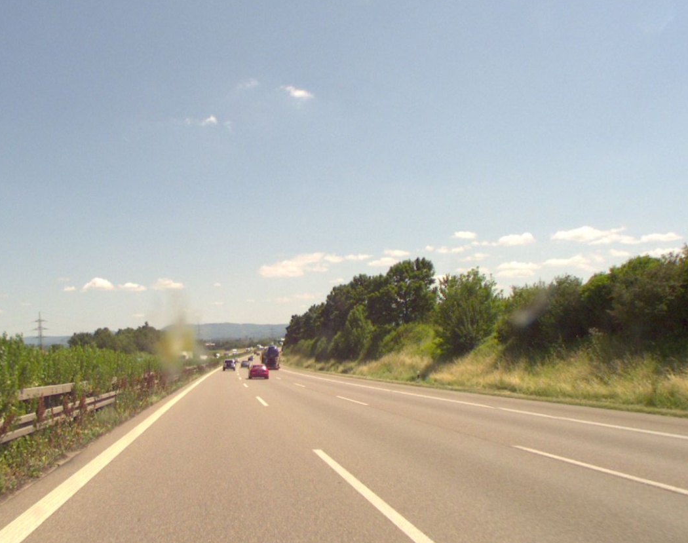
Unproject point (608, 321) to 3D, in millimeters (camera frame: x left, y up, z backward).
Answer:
(-12868, -2784, -35897)

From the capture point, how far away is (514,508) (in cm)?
680

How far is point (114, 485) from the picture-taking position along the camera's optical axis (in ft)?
23.8

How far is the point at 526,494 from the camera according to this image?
7.52 meters

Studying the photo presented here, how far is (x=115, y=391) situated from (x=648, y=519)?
49.1 feet

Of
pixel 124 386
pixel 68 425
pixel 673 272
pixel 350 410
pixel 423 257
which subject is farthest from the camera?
pixel 423 257

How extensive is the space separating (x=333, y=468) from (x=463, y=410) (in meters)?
12.3

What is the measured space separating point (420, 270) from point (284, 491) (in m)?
75.2

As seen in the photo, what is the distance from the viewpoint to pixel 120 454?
9815mm

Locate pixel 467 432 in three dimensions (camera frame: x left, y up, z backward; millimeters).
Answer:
(-2530, -3463, -14236)

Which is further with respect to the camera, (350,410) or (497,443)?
(350,410)

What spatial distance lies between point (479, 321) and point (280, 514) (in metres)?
45.5

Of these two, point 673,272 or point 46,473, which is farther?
point 673,272

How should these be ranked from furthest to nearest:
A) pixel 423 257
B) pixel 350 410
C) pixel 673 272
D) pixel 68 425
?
pixel 423 257 → pixel 673 272 → pixel 350 410 → pixel 68 425

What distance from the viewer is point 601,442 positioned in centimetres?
1289

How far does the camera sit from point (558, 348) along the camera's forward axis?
1445 inches

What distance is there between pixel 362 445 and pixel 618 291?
23.3 meters

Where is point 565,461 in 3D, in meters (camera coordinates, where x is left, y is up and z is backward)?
(-3.23, -2.89, -10.27)

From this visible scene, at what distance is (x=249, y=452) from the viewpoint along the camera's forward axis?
10432 millimetres

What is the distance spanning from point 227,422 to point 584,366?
21.5 metres

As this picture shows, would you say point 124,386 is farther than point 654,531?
Yes

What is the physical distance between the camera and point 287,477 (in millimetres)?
8158

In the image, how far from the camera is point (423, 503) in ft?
22.5
